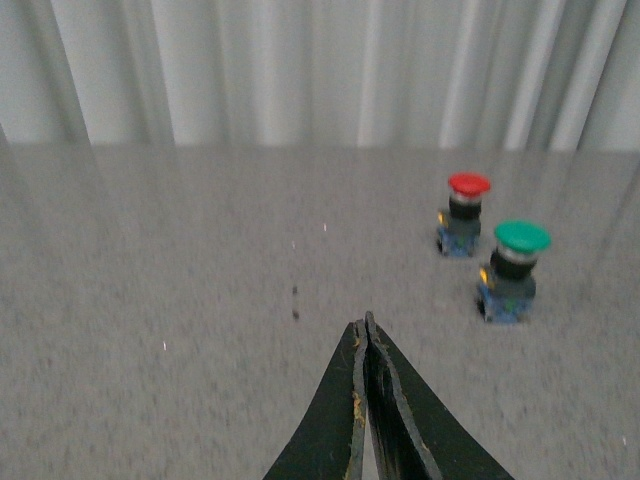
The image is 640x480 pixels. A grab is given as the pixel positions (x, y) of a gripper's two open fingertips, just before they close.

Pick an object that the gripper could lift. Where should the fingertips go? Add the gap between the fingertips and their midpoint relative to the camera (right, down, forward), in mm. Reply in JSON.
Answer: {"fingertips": [[472, 255], [555, 278]], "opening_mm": 60, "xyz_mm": [147, 16, 304]}

